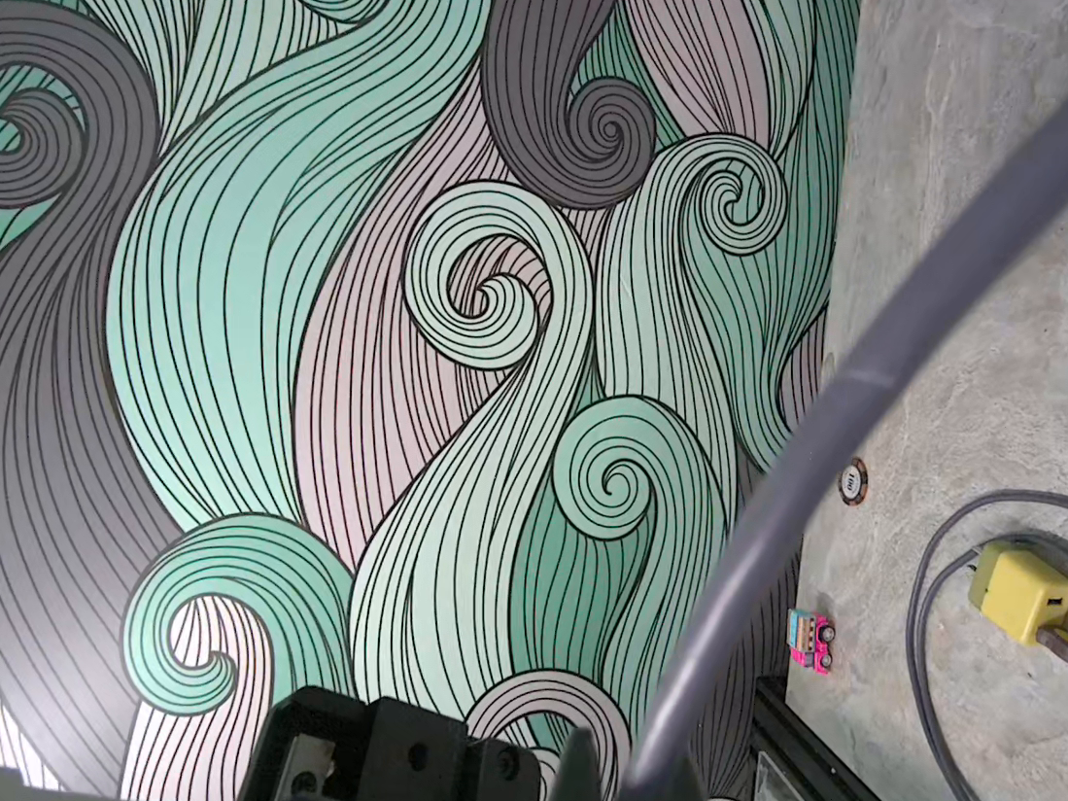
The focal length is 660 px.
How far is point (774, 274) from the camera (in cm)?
67.4
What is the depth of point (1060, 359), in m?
0.392
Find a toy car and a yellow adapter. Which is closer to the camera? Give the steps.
Toy car: pixel (812, 634), depth ≈ 56.5 cm
Yellow adapter: pixel (1020, 589), depth ≈ 37.1 cm
Comparison: 37.1 < 56.5
Answer: yellow adapter
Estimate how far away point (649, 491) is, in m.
0.650
